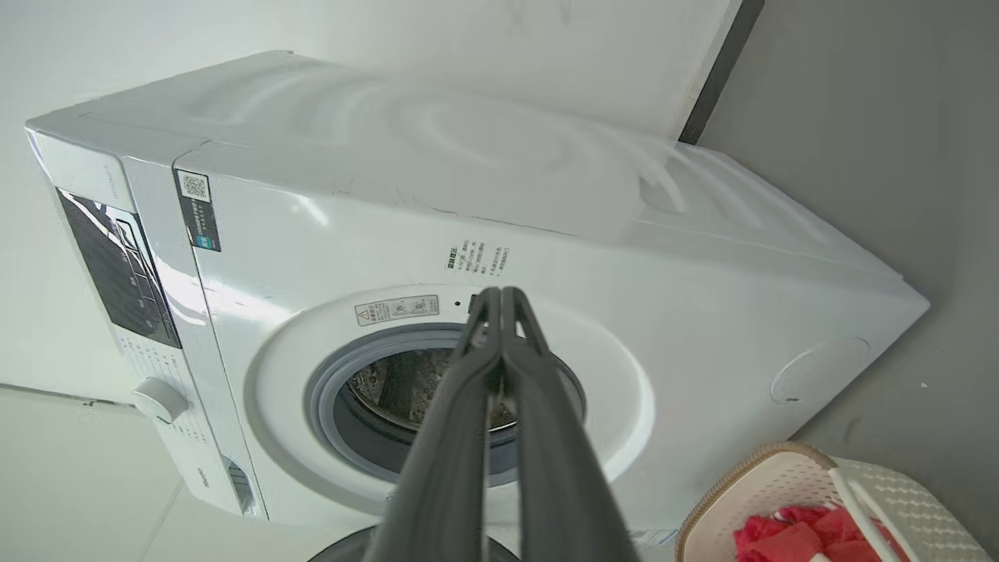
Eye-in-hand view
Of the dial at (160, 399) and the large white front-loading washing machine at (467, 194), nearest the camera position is the large white front-loading washing machine.
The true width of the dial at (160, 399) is 5.5 cm.
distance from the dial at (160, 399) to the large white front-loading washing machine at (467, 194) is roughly 41.1 cm
